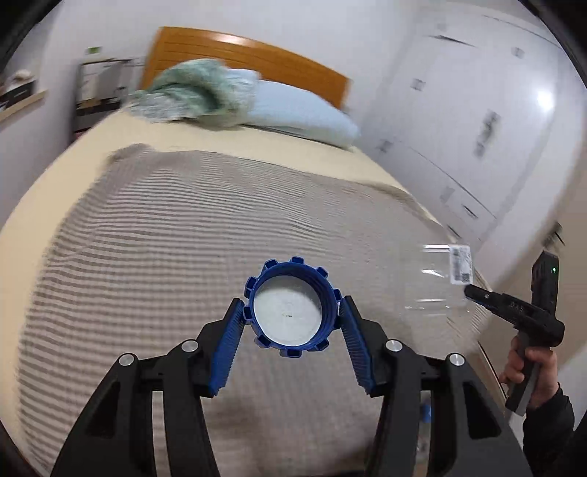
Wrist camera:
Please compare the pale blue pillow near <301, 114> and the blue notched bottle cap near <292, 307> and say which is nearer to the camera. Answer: blue notched bottle cap
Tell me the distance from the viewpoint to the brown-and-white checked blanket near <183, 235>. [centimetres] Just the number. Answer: 33.8
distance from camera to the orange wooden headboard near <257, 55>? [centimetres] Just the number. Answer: 121.5
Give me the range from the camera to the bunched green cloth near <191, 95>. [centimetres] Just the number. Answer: 71.2
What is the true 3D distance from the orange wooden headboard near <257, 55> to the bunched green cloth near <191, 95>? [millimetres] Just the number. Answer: 958
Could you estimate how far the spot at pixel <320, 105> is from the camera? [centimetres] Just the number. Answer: 119.2
